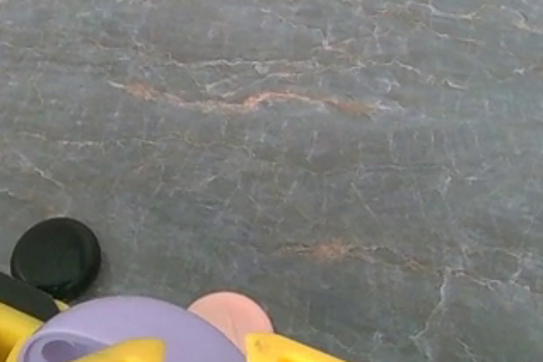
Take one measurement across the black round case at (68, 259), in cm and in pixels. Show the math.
Real size ≈ 4.7 cm
Opposite edges: (21, 236), (96, 274)
Apparent size = sqrt((96 - 21)^2 + (274 - 236)^2) = 84 px
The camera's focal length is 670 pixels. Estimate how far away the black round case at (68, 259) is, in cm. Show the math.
Depth = focal length * real size / apparent size = 670 * 4.7 / 84 = 37.5 cm
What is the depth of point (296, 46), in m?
0.456
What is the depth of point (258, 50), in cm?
45.7
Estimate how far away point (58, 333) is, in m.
0.110
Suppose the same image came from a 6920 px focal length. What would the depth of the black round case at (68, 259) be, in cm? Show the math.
Depth = focal length * real size / apparent size = 6920 * 4.7 / 84 = 387.2 cm
